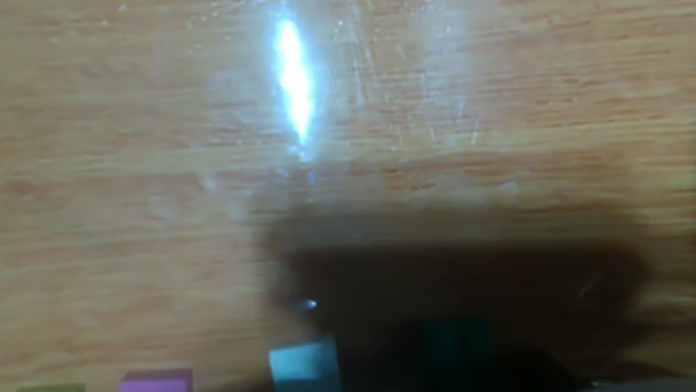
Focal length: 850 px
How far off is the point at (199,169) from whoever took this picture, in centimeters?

21.3 cm or so.

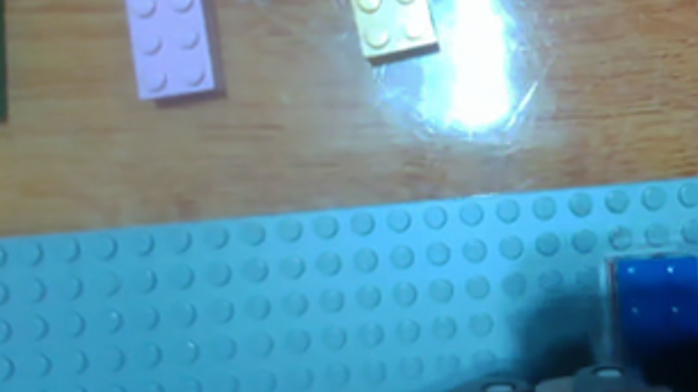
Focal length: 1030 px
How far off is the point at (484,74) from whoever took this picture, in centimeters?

22.7 cm or so.

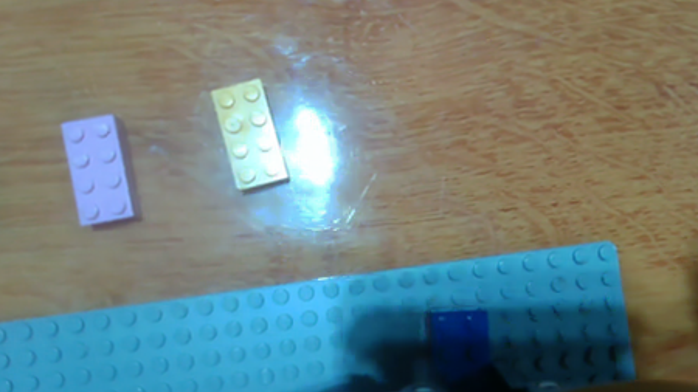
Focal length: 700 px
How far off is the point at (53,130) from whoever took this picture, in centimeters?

22.4 cm or so.

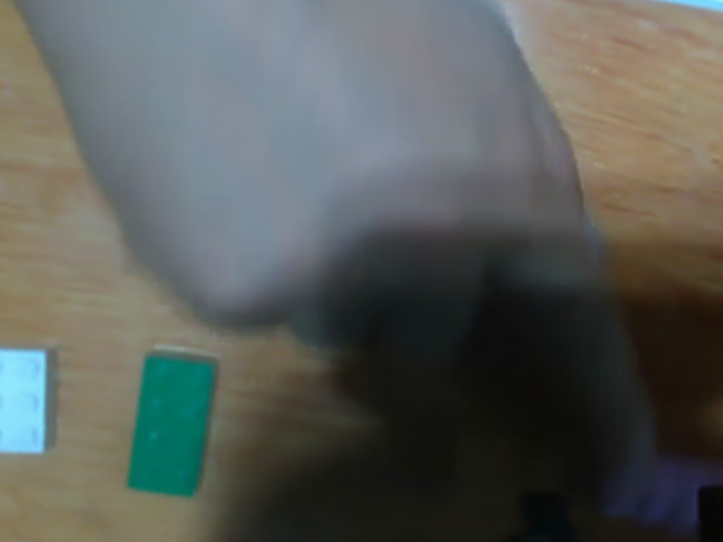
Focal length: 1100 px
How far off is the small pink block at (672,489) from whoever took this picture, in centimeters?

27.4 cm or so.

